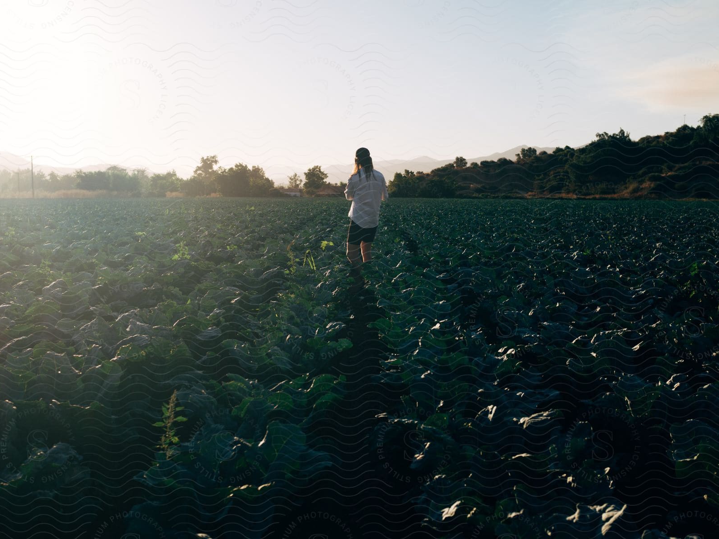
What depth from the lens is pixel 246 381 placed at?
3.18 metres

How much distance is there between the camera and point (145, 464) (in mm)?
2881

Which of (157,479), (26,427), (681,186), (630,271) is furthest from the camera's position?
(681,186)

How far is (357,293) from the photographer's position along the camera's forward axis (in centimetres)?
688

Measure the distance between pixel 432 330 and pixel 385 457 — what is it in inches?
50.2

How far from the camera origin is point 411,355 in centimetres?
358

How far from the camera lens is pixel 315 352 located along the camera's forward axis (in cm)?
396

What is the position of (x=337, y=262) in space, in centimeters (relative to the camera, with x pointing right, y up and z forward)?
(-35, 11, 783)

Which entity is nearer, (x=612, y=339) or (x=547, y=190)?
(x=612, y=339)

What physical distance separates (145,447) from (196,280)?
502cm

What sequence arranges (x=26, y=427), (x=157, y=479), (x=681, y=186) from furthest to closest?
(x=681, y=186), (x=26, y=427), (x=157, y=479)

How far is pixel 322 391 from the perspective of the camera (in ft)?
10.1

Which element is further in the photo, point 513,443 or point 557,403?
point 557,403

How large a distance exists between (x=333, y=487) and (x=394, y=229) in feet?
38.7

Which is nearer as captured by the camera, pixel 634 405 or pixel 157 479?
pixel 157 479

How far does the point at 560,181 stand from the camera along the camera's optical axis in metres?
33.4

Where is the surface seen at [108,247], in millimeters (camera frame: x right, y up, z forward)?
(-4772, 424, 9135)

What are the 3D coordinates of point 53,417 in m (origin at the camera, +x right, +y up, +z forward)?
(-1.80, -0.87, 2.84)

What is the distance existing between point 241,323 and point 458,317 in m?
2.32

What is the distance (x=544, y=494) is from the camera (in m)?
2.17

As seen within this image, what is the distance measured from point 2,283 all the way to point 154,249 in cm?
269

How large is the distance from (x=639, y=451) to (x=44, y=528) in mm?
3338

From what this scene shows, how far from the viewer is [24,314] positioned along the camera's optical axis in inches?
183
